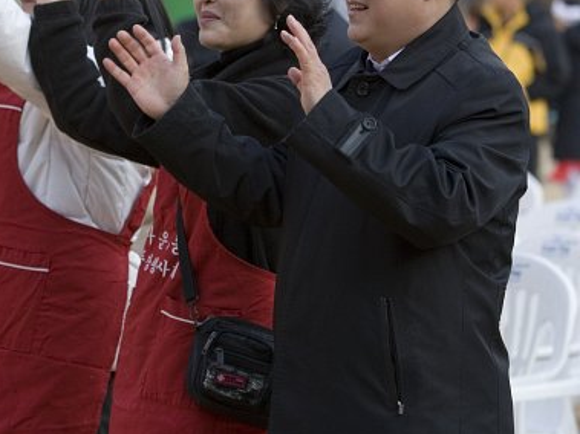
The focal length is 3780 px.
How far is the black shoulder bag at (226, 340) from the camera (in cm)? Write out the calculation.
Opposite edges: (180, 201), (193, 402)
Actual size ≈ 35.4 cm
Size in pixels = √((193 - 180)² + (402 - 201)²) = 201 px
Distance = focal length · actual size / size in pixels = 3780 · 35.4 / 201 = 665.7 cm
